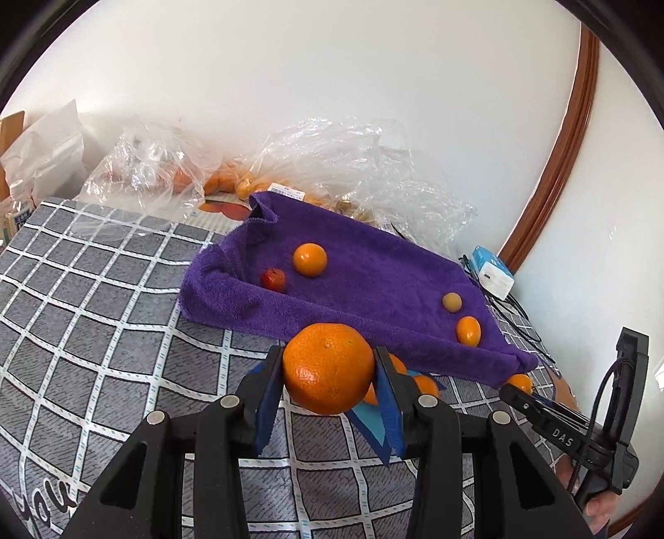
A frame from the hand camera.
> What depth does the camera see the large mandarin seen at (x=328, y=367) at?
9.7 cm
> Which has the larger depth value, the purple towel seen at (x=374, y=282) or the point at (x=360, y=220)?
the point at (x=360, y=220)
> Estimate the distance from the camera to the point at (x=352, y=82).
35.0 cm
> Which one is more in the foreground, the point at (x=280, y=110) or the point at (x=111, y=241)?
the point at (x=111, y=241)
